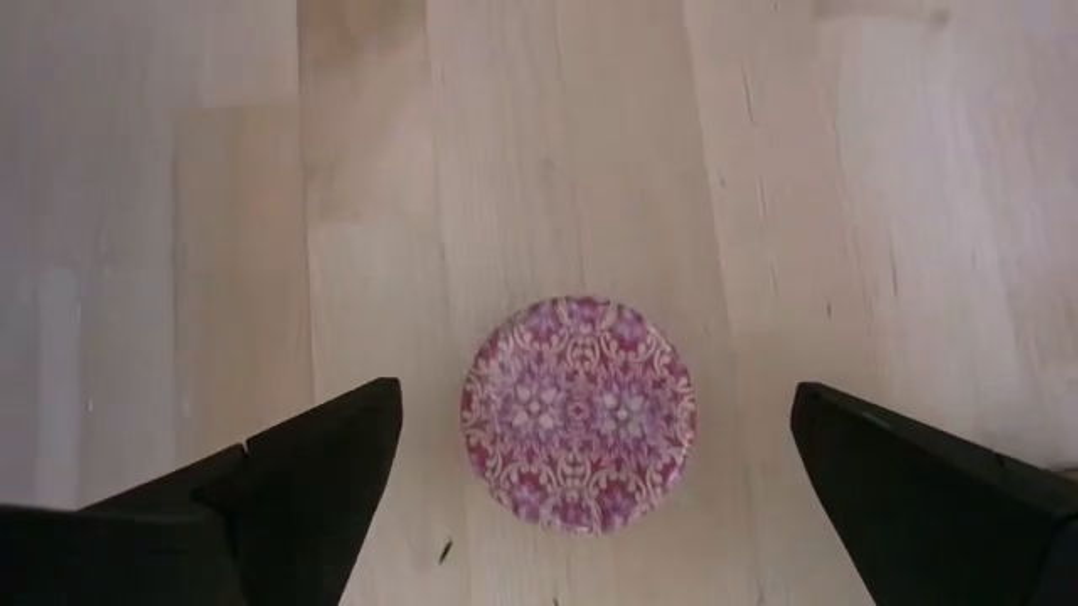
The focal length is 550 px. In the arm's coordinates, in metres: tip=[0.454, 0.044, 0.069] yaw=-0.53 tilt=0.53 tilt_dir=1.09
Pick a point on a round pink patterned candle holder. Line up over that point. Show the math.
Round pink patterned candle holder: at (578, 401)
Going straight down, the gripper lands at: (586, 404)
Error right in the image ≈ -0.003 m
Error up in the image ≈ 0.001 m
Image right, in the arm's axes = (cos(yaw), sin(yaw)) = (cos(-0.53), sin(-0.53)) = (0.863, -0.506)
Image up, in the arm's axes = (-sin(yaw), cos(yaw)) = (0.506, 0.863)
Move = error right * image right + error up * image up = -0.003 * (0.863, -0.506) + 0.001 * (0.506, 0.863) = (-0.002, 0.002) m
Goal = tip + move = (0.454, 0.044) + (-0.002, 0.002) = (0.452, 0.046) m
Distance to move = sqrt((-0.002)^2 + 0.002^2) = 0.003 m
Lined up already (within 0.02 m)? 0.003 < 0.02, so yes
